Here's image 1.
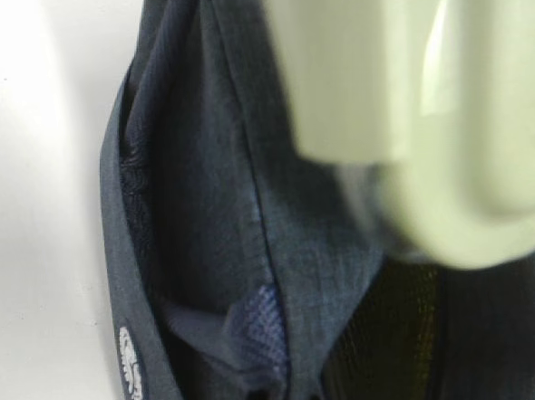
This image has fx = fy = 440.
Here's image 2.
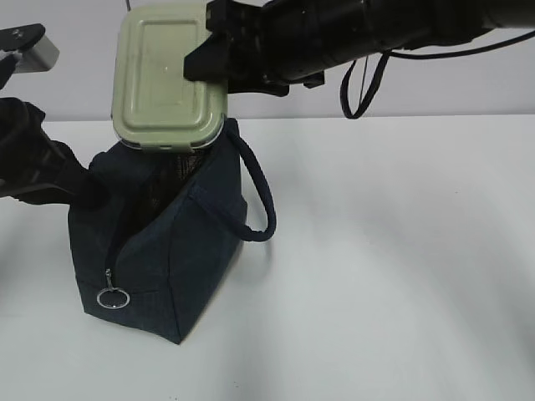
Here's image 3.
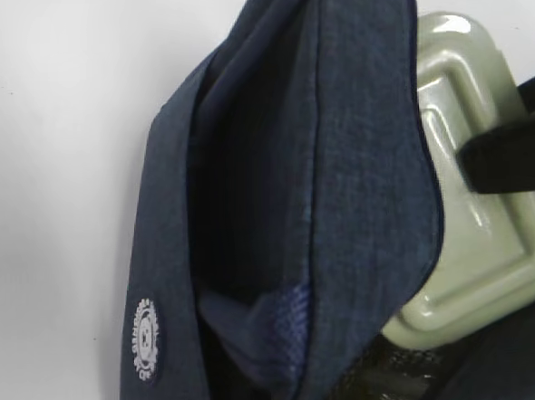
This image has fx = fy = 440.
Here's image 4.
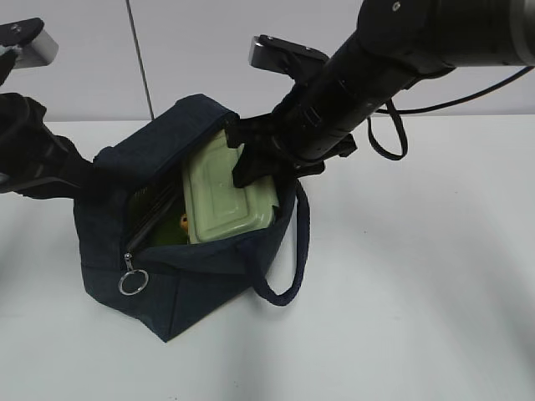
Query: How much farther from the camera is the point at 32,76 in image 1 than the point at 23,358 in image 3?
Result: 0.054 metres.
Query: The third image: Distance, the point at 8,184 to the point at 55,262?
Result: About 0.066 metres.
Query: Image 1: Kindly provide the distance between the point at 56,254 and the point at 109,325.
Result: About 0.062 metres.
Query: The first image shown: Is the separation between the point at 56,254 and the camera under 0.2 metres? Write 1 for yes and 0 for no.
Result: 0
